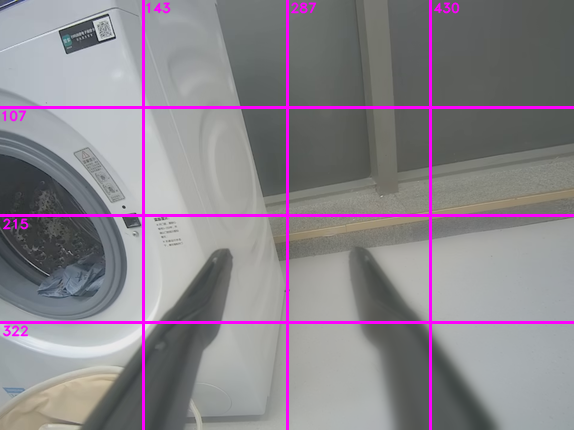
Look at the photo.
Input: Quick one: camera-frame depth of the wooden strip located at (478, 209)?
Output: Approximately 1.090 m
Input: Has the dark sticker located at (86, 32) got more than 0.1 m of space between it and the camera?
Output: Yes
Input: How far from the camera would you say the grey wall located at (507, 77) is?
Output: Approximately 1.268 m
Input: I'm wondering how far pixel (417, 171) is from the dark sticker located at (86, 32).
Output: Approximately 1.377 m
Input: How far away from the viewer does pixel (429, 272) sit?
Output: Approximately 0.972 m
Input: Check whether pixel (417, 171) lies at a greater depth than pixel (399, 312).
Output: Yes
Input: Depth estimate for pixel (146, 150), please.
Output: Approximately 0.396 m
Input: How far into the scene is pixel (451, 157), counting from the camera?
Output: Approximately 1.408 m
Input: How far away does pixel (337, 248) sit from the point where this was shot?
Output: Approximately 1.187 m
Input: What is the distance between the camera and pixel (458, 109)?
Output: Approximately 1.328 m
